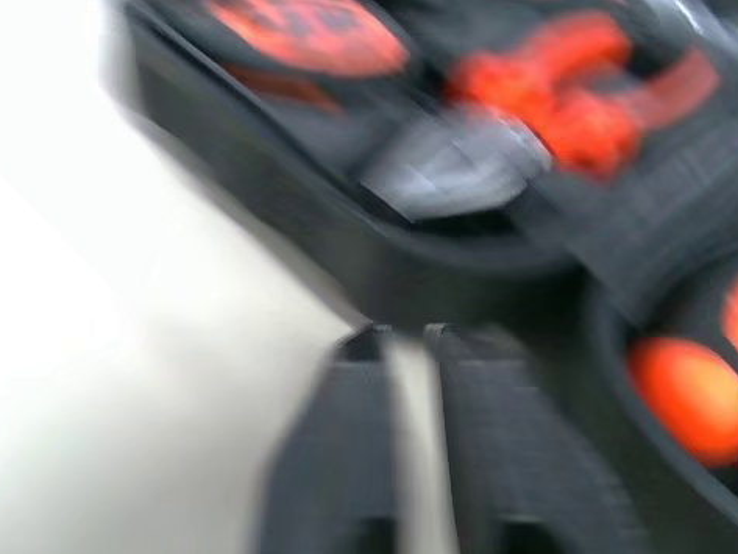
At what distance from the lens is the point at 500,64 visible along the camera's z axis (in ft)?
0.545

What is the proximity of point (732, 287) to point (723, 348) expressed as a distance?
1.9cm

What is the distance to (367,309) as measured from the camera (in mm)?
124

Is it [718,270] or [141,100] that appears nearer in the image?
[718,270]

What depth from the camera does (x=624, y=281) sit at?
11.1cm

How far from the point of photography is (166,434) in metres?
0.105

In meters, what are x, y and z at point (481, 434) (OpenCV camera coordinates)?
(0.012, 0.017, 0.066)

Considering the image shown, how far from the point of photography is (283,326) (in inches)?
5.11

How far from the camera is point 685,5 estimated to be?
237 mm

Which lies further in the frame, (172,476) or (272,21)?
(272,21)

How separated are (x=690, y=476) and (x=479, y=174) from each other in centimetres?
7.2

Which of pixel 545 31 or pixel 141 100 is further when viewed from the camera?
pixel 545 31

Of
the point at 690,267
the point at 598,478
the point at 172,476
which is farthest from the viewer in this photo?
the point at 690,267

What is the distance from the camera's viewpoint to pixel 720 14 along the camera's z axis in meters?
0.238

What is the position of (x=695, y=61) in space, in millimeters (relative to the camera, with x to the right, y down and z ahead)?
(104, -69, 201)

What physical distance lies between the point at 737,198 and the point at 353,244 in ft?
0.298

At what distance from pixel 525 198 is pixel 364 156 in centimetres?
3.4

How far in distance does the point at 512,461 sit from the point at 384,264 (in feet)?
0.186

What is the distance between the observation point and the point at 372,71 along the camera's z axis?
0.153m

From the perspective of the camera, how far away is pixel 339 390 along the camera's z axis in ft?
0.247

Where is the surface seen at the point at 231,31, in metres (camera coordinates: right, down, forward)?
(-0.032, -0.057, 0.146)

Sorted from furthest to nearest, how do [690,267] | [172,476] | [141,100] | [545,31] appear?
[545,31] → [141,100] → [690,267] → [172,476]
